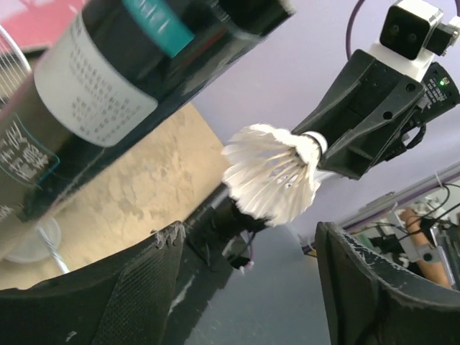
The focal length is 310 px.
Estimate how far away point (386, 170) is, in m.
0.819
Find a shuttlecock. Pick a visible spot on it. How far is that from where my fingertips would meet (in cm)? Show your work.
Where the fingertips would meet: pixel (256, 227), depth ≈ 14.8 cm
Shuttlecock: pixel (273, 157), depth ≈ 21.5 cm
Ahead = object depth − fingertip depth = 21.5 − 14.8 = 6.7 cm
Right of the fingertips ≈ 0.8 cm
Down from the fingertips ≈ -3.7 cm
Total distance = √(ahead² + right² + down²) = √(6.7² + 0.8² + (-3.7)²) = 7.7 cm
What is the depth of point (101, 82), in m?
0.140
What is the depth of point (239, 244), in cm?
65.0
